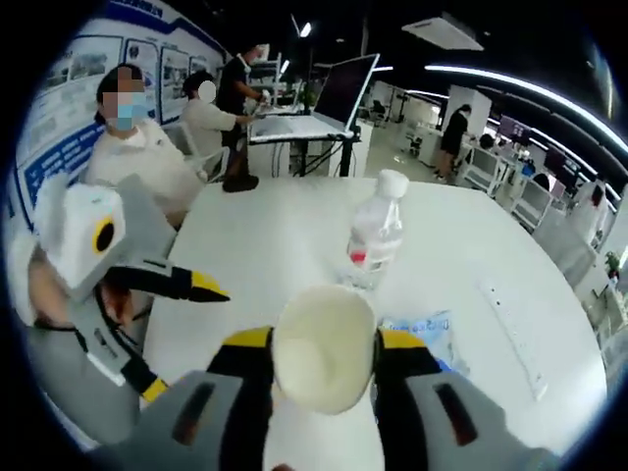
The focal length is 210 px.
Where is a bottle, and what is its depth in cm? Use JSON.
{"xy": [376, 230], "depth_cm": 21.1}
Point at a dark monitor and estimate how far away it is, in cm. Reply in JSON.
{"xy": [347, 78], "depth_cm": 46.8}
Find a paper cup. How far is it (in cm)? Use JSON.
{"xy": [324, 333], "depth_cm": 11.0}
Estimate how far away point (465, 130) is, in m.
2.29
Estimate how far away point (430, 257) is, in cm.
37.1
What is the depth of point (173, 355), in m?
0.17
